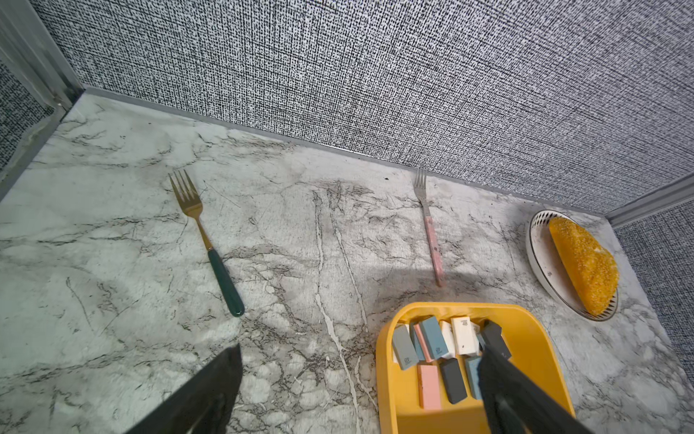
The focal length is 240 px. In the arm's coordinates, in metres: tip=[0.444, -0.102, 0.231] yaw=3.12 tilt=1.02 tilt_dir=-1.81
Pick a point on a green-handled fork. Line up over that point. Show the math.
Green-handled fork: pixel (186, 193)
Spot straight below the gripper: (291, 363)
Gap right in the picture ~ -0.157 m
Gap up in the picture ~ 0.181 m
Picture right, in the arm's axes = (cos(yaw), sin(yaw)) = (cos(3.12), sin(3.12)) = (-1.000, 0.022)
Picture up, in the arm's axes = (-sin(yaw), cos(yaw)) = (-0.022, -1.000)
Move = gap right * picture right + gap up * picture up = -0.157 * (-1.000, 0.022) + 0.181 * (-0.022, -1.000) = (0.153, -0.184) m
Goal = tip + move = (0.444, -0.102) + (0.153, -0.184) = (0.597, -0.286) m
Length of the move = sqrt(0.153**2 + (-0.184)**2) = 0.239 m
Lined up before moving (within 0.02 m)? 0.239 >= 0.02, so no
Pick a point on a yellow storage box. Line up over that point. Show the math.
Yellow storage box: pixel (403, 416)
Spot straight below the gripper: (291, 363)
Gap right in the picture ~ 0.135 m
Gap up in the picture ~ -0.052 m
Picture right, in the arm's axes = (cos(yaw), sin(yaw)) = (cos(3.12), sin(3.12)) = (-1.000, 0.022)
Picture up, in the arm's axes = (-sin(yaw), cos(yaw)) = (-0.022, -1.000)
Move = gap right * picture right + gap up * picture up = 0.135 * (-1.000, 0.022) + (-0.052) * (-0.022, -1.000) = (-0.134, 0.055) m
Goal = tip + move = (0.444, -0.102) + (-0.134, 0.055) = (0.310, -0.047) m
Length of the move = sqrt((-0.134)**2 + 0.055**2) = 0.145 m
Lined up before moving (within 0.02 m)? 0.145 >= 0.02, so no
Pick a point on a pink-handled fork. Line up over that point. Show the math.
Pink-handled fork: pixel (420, 181)
Spot straight below the gripper: (291, 363)
Gap right in the picture ~ 0.204 m
Gap up in the picture ~ 0.281 m
Picture right, in the arm's axes = (cos(yaw), sin(yaw)) = (cos(3.12), sin(3.12)) = (-1.000, 0.022)
Picture up, in the arm's axes = (-sin(yaw), cos(yaw)) = (-0.022, -1.000)
Move = gap right * picture right + gap up * picture up = 0.204 * (-1.000, 0.022) + 0.281 * (-0.022, -1.000) = (-0.210, -0.277) m
Goal = tip + move = (0.444, -0.102) + (-0.210, -0.277) = (0.234, -0.379) m
Length of the move = sqrt((-0.210)**2 + (-0.277)**2) = 0.348 m
Lined up before moving (within 0.02 m)? 0.348 >= 0.02, so no
